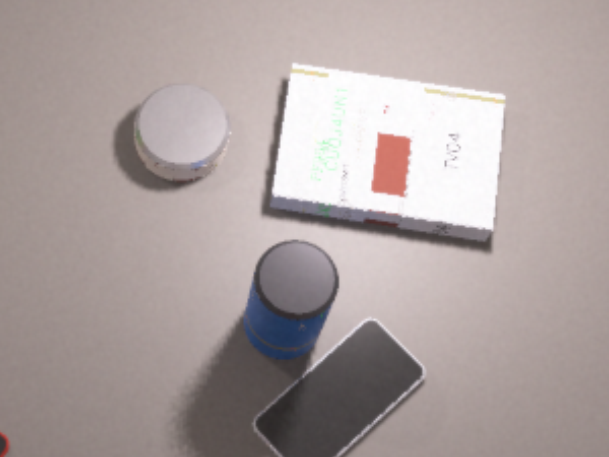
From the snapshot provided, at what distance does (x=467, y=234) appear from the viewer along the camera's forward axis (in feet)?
4.034

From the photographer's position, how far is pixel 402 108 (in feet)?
4.085

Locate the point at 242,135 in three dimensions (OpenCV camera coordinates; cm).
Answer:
(-5.6, -8.5, 125.1)

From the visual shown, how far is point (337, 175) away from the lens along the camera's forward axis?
1215mm

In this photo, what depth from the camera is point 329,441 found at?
115.1 centimetres

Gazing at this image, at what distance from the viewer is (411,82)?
4.119ft

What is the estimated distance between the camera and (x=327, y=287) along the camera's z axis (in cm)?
107.8

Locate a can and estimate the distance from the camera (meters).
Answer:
[291,299], 1.071 meters

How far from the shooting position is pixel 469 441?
1173 millimetres

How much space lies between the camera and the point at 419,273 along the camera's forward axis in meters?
1.222

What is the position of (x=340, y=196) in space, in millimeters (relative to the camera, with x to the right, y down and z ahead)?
(30, -28, 1209)
